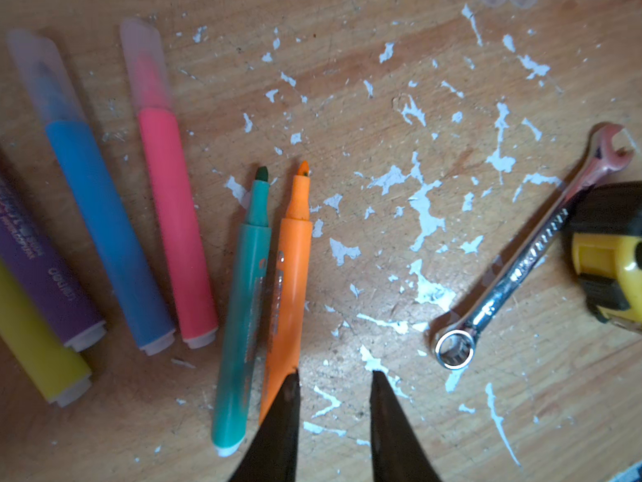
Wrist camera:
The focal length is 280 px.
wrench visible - true
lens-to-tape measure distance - 125 millimeters
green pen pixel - (243, 317)
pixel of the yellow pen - (8, 299)
